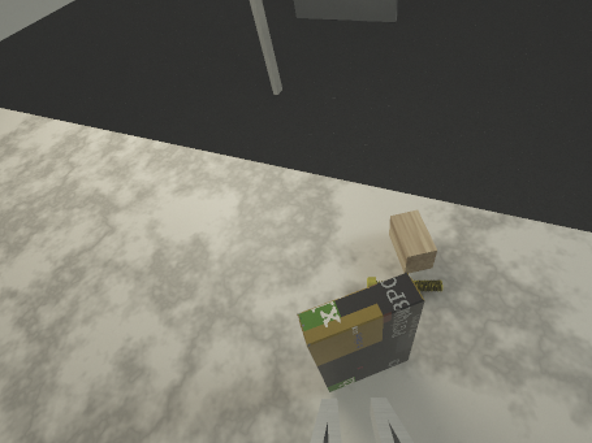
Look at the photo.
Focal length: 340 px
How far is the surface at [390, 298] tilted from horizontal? 0°
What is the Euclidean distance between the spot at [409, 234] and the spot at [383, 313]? 13.0 cm
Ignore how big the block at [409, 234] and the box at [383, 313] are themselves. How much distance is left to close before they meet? 5.6 cm
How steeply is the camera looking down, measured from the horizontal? 51°
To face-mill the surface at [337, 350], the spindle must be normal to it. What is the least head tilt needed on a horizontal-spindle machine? 0°
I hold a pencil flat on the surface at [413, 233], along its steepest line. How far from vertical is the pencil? 90°
